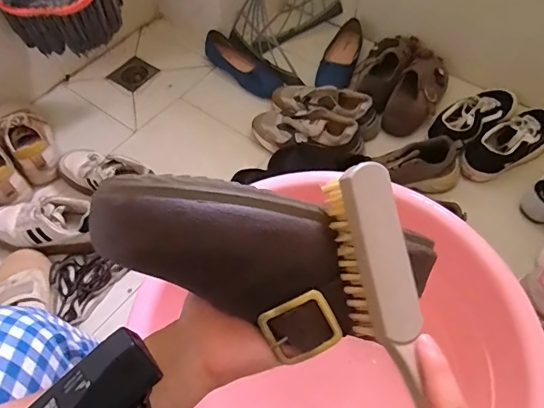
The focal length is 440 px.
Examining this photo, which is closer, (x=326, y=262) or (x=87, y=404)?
(x=87, y=404)

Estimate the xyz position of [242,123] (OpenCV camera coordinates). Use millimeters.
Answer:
(-72, -191, 1056)

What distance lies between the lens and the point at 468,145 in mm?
937

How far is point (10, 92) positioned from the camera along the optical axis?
41.64 inches

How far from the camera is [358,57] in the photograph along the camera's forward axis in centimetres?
113.0

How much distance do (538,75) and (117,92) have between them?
39.91 inches

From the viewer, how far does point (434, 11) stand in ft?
3.583

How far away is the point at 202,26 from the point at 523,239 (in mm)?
928

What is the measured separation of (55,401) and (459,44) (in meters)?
1.144

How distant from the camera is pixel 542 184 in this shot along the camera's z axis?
33.12 inches

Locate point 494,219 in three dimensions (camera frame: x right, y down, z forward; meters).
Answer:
(0.442, 0.030, 0.890)

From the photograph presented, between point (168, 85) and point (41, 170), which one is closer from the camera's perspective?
point (41, 170)

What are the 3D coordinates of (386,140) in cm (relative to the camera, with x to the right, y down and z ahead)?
(26.5, -14.6, 103.2)

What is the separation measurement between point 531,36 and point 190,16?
0.827 meters

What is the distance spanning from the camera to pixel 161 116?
1.084 meters

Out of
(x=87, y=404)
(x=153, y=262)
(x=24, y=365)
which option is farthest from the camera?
(x=24, y=365)

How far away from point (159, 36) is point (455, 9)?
78.7cm

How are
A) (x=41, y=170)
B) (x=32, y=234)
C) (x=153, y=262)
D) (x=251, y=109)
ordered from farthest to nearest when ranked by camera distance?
(x=251, y=109) > (x=41, y=170) > (x=32, y=234) > (x=153, y=262)

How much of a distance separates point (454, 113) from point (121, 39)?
3.002ft

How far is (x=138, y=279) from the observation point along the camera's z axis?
2.702 ft

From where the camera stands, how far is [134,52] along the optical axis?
1249 millimetres

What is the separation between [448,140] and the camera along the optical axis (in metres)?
0.869
